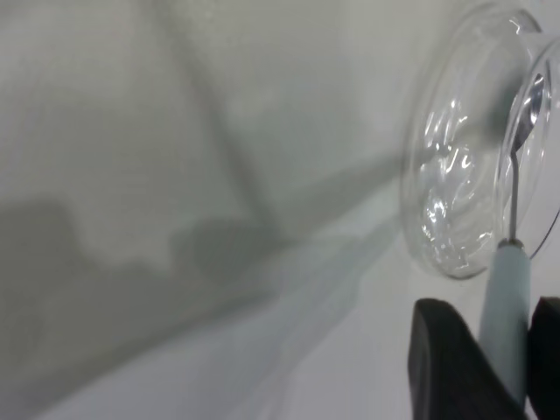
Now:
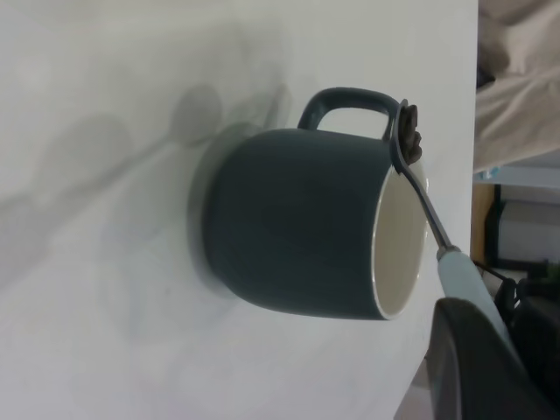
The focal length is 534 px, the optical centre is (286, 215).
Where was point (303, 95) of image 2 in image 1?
out of view
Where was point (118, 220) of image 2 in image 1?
out of view
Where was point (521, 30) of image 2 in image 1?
out of view
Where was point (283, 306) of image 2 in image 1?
out of view
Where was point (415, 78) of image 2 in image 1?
out of view
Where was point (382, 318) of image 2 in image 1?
out of view
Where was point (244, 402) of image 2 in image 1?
out of view
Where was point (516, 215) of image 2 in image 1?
out of view
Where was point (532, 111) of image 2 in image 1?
out of view
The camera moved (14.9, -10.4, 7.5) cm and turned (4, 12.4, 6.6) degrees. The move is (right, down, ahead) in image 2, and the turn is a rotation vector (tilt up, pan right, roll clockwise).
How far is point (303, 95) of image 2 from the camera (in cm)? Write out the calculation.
In image 1: out of view, so can't triangulate
Estimated depth ≈ 33.3 cm
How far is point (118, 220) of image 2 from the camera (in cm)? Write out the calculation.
In image 1: out of view, so can't triangulate
Estimated depth ≈ 21.7 cm
